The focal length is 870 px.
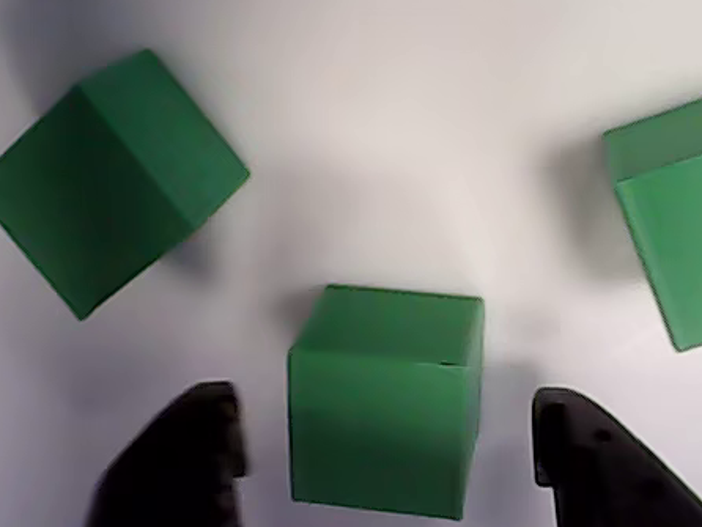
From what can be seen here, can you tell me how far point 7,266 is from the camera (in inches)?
5.04

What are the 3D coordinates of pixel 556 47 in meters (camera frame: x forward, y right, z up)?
(0.100, 0.025, 0.026)

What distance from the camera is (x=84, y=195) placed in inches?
3.65

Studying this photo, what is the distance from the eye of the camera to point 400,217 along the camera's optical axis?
0.112m

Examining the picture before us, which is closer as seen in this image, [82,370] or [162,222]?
[162,222]

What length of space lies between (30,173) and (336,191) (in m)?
0.041

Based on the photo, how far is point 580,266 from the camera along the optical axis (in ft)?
0.359

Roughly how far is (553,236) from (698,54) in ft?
0.099

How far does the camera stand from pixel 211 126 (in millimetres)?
112

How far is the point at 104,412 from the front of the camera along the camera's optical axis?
13.5cm

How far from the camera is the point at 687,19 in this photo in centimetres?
9.4

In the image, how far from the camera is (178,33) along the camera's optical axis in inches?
4.28

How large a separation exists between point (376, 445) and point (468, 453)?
12mm

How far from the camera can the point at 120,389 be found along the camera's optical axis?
133mm

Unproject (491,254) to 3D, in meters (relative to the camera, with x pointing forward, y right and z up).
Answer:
(0.111, 0.018, 0.001)

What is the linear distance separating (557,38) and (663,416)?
0.055 meters

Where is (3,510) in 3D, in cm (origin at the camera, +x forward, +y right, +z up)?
(15.2, -7.1, -5.0)

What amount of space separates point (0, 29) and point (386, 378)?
0.074m
